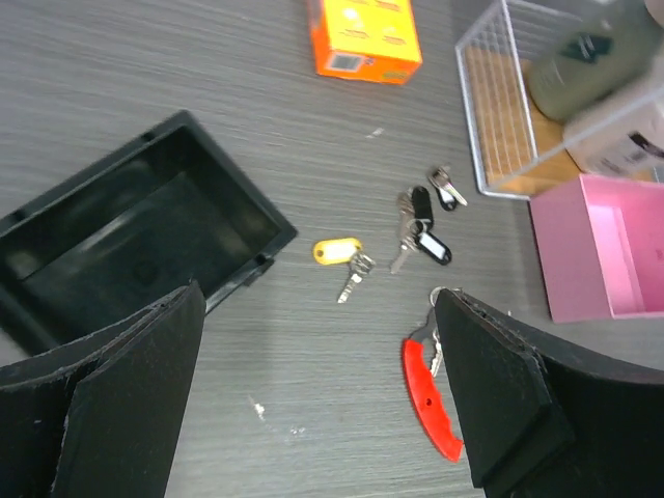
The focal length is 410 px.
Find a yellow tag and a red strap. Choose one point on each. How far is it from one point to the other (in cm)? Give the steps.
Yellow tag: at (333, 251), depth ≈ 37.5 cm
Red strap: at (425, 396), depth ≈ 37.1 cm
Offset in the image plane ≈ 15.7 cm
Depth offset = 37.5 − 37.1 = 0.4 cm
Straight-line distance = √(offset in the image plane² + depth offset²) = √(15.7² + 0.4²) = 15.7 cm
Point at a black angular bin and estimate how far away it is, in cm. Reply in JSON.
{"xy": [164, 215], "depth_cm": 33.4}
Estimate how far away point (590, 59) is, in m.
0.435
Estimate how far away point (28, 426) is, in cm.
6.2
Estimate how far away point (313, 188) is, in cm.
39.0
